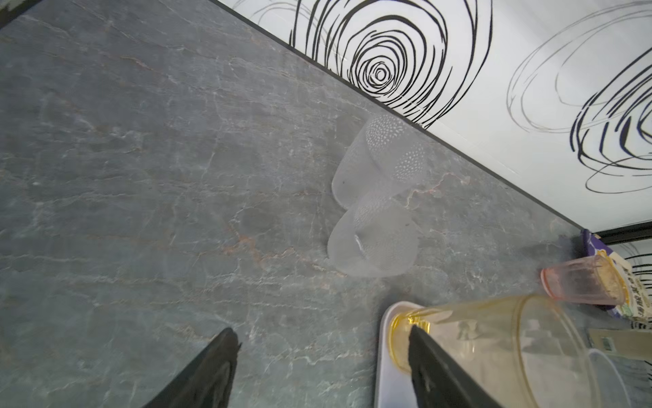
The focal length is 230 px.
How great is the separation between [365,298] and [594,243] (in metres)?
0.651

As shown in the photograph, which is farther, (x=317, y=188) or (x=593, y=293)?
(x=593, y=293)

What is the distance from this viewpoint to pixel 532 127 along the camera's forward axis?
43.1cm

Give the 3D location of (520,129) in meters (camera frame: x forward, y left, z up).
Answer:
(0.439, -0.379, 0.141)

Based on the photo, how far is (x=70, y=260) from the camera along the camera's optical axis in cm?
17.4

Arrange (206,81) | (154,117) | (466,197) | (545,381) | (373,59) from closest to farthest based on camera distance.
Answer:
1. (545,381)
2. (154,117)
3. (206,81)
4. (373,59)
5. (466,197)

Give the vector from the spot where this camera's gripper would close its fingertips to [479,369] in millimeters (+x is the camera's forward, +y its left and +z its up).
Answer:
(60, -106, -51)

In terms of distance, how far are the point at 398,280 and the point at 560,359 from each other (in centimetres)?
14.8

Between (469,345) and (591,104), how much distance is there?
1.572 ft

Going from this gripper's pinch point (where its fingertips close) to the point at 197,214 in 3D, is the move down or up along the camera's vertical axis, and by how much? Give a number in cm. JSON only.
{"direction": "up", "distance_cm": 4.5}

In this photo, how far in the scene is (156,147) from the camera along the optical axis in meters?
0.227

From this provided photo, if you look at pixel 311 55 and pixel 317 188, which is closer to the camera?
pixel 317 188

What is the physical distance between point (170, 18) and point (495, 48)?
0.457 metres

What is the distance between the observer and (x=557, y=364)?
0.172 meters

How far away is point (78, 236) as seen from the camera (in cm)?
18.1

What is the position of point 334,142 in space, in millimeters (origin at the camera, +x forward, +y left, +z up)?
(328, -16, 86)

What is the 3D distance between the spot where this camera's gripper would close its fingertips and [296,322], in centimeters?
14.5

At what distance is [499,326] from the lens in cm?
15.1

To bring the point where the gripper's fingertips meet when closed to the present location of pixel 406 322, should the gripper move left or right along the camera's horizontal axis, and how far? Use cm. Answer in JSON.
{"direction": "right", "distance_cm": 8.9}

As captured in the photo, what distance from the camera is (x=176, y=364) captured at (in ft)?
0.587

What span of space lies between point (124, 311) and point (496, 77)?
0.559 metres

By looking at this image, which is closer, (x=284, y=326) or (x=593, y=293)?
(x=284, y=326)

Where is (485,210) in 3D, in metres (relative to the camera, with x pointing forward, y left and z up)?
(0.427, -0.302, -0.006)

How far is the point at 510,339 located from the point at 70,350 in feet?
0.963

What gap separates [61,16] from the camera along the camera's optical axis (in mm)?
232

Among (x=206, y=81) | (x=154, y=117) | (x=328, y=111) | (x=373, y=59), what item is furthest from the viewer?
(x=373, y=59)

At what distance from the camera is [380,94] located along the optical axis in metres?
0.434
